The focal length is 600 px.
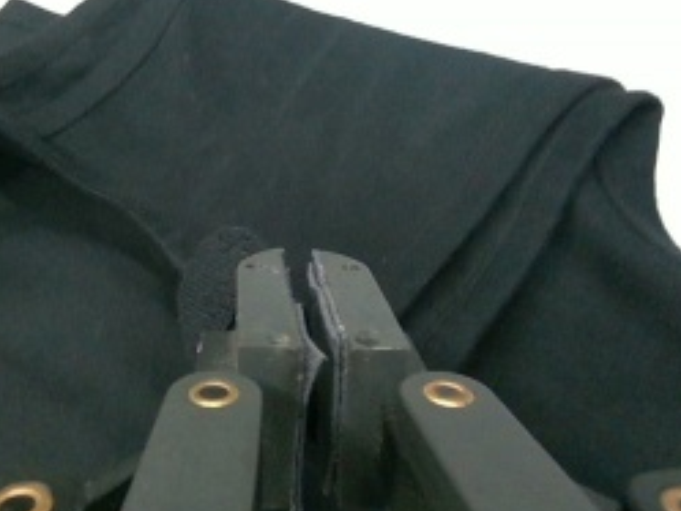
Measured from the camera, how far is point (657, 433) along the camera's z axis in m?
0.151

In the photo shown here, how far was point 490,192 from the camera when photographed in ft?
0.615

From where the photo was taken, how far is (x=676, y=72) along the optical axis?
21.7 centimetres

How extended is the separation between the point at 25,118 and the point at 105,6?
0.217 feet

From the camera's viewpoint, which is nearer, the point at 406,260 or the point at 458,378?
the point at 458,378

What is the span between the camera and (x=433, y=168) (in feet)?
0.645

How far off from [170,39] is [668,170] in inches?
7.50

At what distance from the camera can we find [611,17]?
235mm

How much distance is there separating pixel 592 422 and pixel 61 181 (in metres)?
0.191

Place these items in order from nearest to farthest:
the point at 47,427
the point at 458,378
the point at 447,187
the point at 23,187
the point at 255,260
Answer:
the point at 458,378 < the point at 255,260 < the point at 47,427 < the point at 447,187 < the point at 23,187

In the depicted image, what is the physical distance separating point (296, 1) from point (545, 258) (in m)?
0.166

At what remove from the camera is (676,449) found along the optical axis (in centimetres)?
14.9

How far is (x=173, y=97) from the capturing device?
234mm

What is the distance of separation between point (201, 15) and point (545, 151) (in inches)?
6.05

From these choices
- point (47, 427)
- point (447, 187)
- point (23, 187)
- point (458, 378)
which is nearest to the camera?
point (458, 378)

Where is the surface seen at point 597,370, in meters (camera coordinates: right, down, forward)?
(0.063, 0.029, 0.160)

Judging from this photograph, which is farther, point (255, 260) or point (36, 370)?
point (36, 370)

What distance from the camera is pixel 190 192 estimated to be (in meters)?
0.207

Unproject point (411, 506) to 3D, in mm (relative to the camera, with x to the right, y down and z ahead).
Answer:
(8, 30, 72)

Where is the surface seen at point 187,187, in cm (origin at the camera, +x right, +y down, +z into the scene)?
(-5.5, -2.5, 20.8)

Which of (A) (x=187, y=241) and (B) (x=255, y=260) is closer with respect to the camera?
(B) (x=255, y=260)

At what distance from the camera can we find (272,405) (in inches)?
3.13

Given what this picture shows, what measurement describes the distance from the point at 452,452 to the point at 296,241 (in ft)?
0.432
